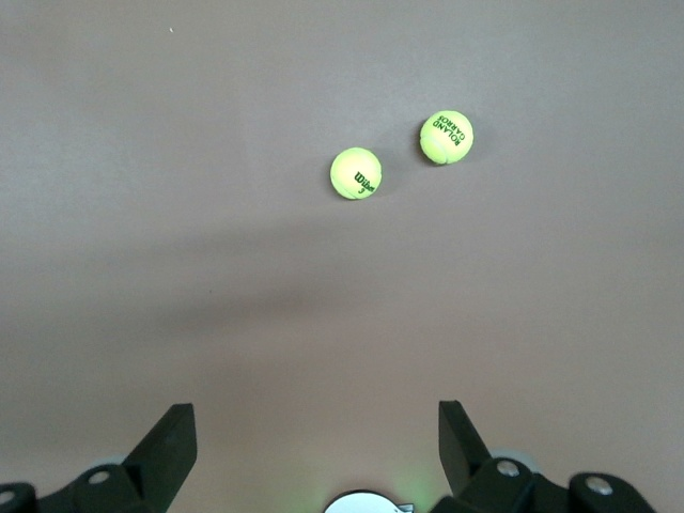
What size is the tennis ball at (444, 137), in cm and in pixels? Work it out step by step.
Actual size ≈ 6.6 cm
Endpoints: (420, 137), (472, 137)
Apparent size = 472 − 420 = 52 px
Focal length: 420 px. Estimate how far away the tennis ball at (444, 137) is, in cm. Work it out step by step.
Distance from the camera = focal length × actual size / apparent size = 420 × 6.6 / 52 = 53.3 cm
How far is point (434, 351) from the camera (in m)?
0.651
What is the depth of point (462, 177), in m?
0.591
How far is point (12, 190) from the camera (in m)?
0.592
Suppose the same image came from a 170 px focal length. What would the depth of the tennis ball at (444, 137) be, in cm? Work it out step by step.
Distance from the camera = focal length × actual size / apparent size = 170 × 6.6 / 52 = 21.6 cm
